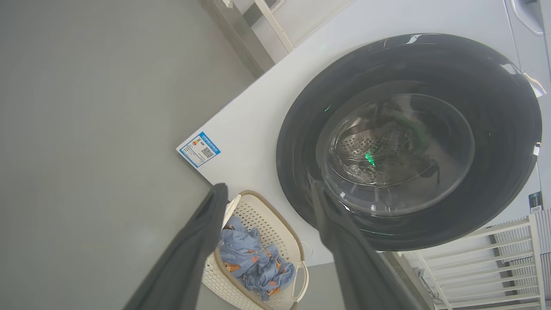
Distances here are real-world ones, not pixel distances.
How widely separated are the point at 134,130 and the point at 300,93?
1.316 ft

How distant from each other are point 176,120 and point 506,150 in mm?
737

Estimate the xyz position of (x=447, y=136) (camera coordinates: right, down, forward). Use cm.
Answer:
(33.9, -2.6, 40.9)

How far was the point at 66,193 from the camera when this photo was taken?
353 mm

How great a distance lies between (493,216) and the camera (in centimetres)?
40.8

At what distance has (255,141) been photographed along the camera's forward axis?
479 mm

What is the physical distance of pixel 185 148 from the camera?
53.2cm

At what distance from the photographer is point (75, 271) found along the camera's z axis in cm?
32.2

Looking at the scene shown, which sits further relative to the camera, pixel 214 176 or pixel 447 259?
pixel 447 259

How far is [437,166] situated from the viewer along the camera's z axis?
1.473ft

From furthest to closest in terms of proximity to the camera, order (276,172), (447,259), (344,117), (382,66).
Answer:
(447,259), (276,172), (344,117), (382,66)

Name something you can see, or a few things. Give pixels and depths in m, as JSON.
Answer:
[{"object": "white slatted rack", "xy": [487, 254], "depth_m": 1.385}]

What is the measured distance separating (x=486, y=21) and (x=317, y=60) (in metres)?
0.24

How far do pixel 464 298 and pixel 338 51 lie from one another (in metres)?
2.31

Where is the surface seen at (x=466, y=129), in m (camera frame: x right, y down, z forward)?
(0.352, -0.037, 0.377)

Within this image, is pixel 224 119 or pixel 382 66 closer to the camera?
pixel 382 66

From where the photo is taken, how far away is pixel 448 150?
16.55 inches

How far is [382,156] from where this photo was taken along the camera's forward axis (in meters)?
0.48
